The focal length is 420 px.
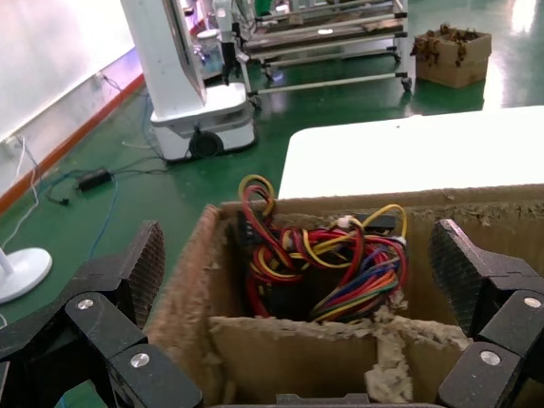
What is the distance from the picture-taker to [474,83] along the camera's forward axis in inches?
109.52

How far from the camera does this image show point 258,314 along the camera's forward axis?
0.277m

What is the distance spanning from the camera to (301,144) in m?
0.945

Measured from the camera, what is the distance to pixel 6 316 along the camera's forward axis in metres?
1.758

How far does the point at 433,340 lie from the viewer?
0.189 metres

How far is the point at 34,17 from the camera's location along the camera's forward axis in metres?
2.883

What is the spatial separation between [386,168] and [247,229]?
57.9 centimetres

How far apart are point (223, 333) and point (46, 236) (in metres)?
2.362

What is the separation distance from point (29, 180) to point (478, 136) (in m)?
2.757

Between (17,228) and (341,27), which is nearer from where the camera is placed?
(17,228)

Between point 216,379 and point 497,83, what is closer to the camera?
point 216,379

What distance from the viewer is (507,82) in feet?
8.881

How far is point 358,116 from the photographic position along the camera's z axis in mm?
2702

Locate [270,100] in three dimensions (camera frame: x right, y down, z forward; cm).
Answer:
(-1.3, -79.4, 319.7)

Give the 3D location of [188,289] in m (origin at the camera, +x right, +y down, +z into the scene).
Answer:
(-0.045, 0.046, 0.221)

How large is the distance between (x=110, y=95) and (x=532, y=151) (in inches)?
151.44

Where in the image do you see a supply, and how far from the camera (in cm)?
(328,258), 24.1 cm

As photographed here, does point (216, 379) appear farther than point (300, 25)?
No
